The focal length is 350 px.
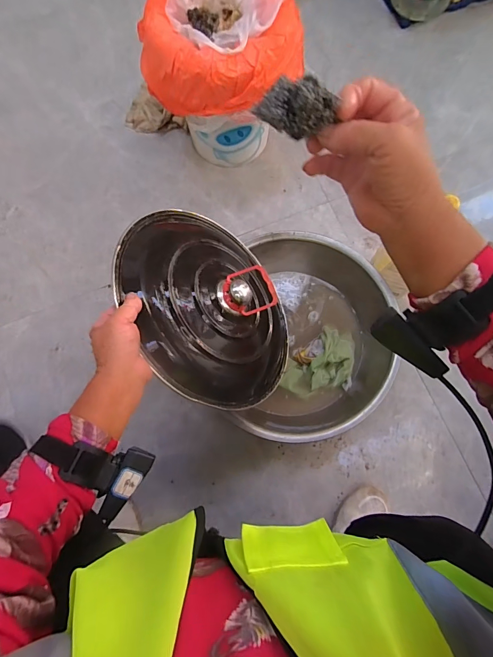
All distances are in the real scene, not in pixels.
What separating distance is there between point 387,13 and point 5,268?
1.161 metres

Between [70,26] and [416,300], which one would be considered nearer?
[416,300]

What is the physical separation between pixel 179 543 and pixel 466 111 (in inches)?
43.39

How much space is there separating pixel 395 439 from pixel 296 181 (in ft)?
2.031

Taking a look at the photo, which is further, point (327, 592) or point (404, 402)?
point (404, 402)

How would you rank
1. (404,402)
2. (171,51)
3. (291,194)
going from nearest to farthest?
(171,51), (404,402), (291,194)

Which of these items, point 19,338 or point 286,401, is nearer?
point 286,401

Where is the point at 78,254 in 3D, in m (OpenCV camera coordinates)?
(-0.367, -0.161, 0.795)

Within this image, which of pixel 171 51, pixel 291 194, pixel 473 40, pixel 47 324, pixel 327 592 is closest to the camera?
pixel 327 592

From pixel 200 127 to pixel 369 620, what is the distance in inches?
32.27

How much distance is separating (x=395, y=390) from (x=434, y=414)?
0.084 m

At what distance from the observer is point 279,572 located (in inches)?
8.98

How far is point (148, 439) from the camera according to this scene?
683 mm

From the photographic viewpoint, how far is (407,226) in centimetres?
25.6

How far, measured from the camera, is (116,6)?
95.2 centimetres

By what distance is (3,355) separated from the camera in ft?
2.423

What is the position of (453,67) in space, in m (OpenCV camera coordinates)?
(0.539, -0.674, 0.908)

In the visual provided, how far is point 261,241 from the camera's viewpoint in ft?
2.189

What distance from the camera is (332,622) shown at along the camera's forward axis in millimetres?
182

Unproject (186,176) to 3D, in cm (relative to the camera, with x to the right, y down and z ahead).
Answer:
(-13.6, -35.3, 83.8)

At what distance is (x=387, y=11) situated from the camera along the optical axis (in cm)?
95.9

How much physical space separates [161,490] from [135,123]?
2.740ft

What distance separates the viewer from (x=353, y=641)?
0.170 metres
